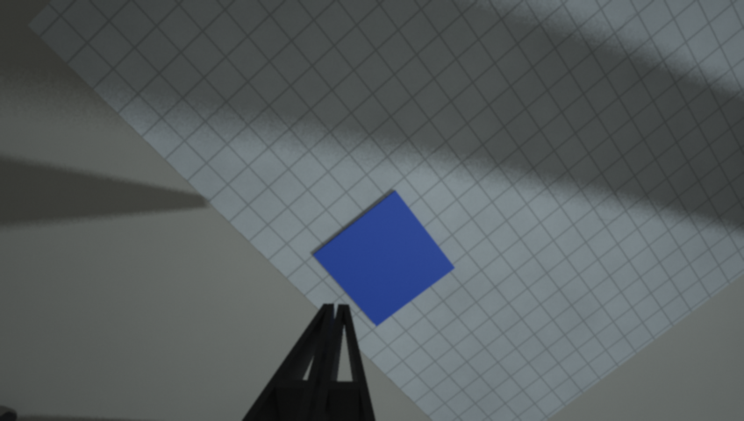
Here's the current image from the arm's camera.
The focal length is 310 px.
How much more must the gripper move forward for its fingers to be level with the surface at 701,346? 3.0 inches
How much more must the gripper move forward for its fingers to be level with the tile at 384,259? 2.6 inches
How much more must the gripper move forward for its fingers to be level with the surface at 165,229? 2.5 inches
How much more must the gripper move forward for its fingers to be level with the surface at 149,347? 2.0 inches
Left or right: where is the tile at 384,259 relative to the jaws? Right
Does the surface at 701,346 lie on the left-hand or right-hand side of the gripper? Right
How far left or right of the fingertips is the surface at 149,347? 4.2 inches to the left
